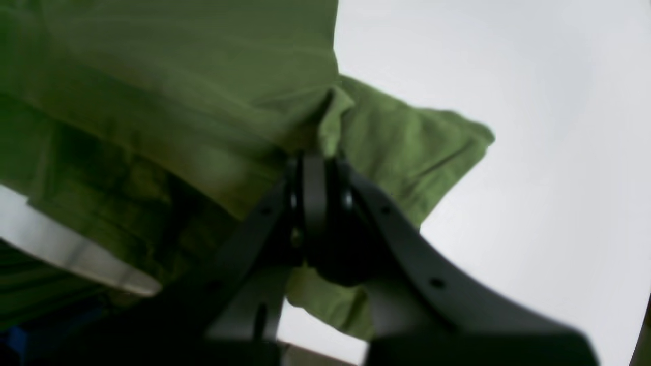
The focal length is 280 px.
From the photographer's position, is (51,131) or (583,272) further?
(583,272)

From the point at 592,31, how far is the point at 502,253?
236 millimetres

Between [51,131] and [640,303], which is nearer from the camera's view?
[51,131]

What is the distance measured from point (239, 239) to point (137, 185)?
0.118 m

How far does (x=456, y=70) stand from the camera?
9.53 inches

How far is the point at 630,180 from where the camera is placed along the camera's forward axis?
26.7cm

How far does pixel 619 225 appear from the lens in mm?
262

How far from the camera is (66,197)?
15.0 centimetres

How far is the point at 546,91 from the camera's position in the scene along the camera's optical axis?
0.839 feet

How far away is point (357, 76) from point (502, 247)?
19.2 cm

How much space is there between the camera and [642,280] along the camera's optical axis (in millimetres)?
264

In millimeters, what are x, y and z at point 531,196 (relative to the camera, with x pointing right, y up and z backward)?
(185, -12, -250)

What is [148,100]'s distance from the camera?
149mm

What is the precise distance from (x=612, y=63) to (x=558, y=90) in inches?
2.90

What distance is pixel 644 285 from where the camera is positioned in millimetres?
264

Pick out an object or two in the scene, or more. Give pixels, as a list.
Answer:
- T-shirt (178,101)

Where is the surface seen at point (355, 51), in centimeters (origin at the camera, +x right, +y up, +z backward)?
(2.4, 10.7, -22.7)

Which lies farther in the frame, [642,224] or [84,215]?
[642,224]
